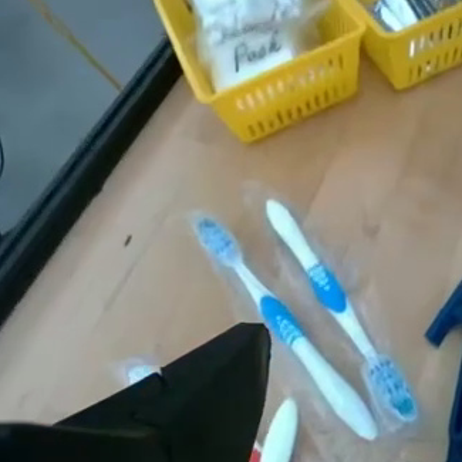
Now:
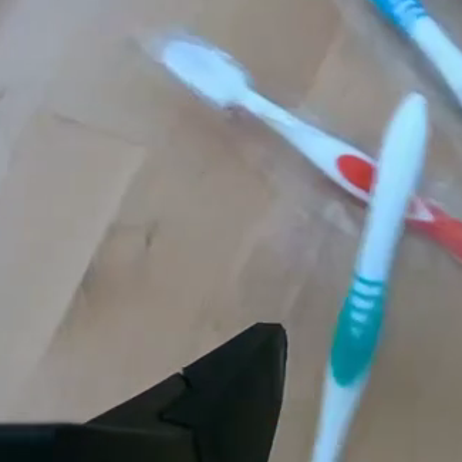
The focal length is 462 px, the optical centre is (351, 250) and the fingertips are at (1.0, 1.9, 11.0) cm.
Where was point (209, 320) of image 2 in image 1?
out of view
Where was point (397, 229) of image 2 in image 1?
out of view
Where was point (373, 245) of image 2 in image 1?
out of view
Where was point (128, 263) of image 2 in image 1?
out of view
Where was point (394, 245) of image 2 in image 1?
out of view
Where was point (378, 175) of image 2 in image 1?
[261, 458]
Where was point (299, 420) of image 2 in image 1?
out of view
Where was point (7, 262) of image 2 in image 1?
out of view
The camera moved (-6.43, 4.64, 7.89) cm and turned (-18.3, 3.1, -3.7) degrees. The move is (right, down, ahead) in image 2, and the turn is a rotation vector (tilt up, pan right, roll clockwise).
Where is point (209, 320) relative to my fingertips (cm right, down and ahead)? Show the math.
In image 1: out of view, so can't triangulate
Estimated depth ≈ 15.2 cm
Right of the camera = (x - centre x) * depth / focal length = (209 - 351) * 15.2 / 462 = -4.7 cm
Down from the camera = (y - centre y) * depth / focal length = (320 - 250) * 15.2 / 462 = 2.3 cm
From the fingertips = (right, down, depth) - fingertips = (-4.7, 2.3, 15.2) - (1.0, 1.9, 11.0) = (-5.7, 0.4, 4.2) cm
Is that point where the fingertips would close? no
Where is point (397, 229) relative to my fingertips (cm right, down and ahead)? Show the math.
In image 1: out of view, so can't triangulate
Estimated depth ≈ 14.2 cm
Right of the camera = (x - centre x) * depth / focal length = (397 - 351) * 14.2 / 462 = 1.4 cm
Down from the camera = (y - centre y) * depth / focal length = (229 - 250) * 14.2 / 462 = -0.6 cm
From the fingertips = (right, down, depth) - fingertips = (1.4, -0.6, 14.2) - (1.0, 1.9, 11.0) = (0.4, -2.5, 3.2) cm
Is that point where the fingertips would close? no
